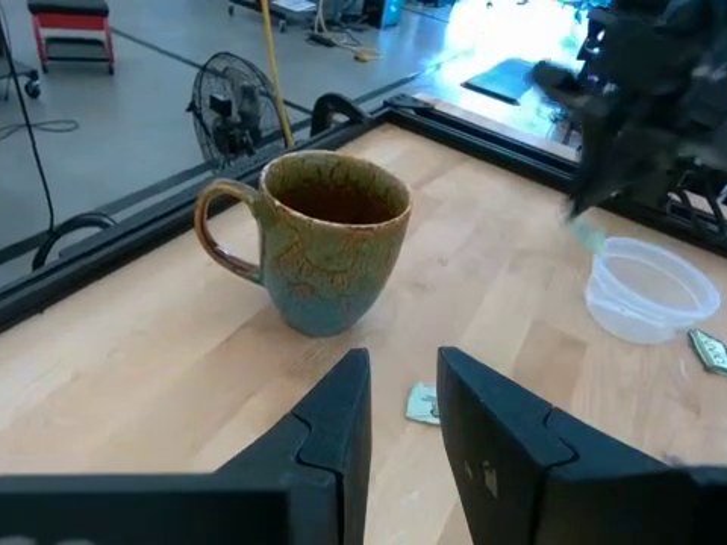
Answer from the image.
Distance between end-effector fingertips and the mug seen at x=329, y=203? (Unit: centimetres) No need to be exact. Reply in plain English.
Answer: Distance is 28cm.
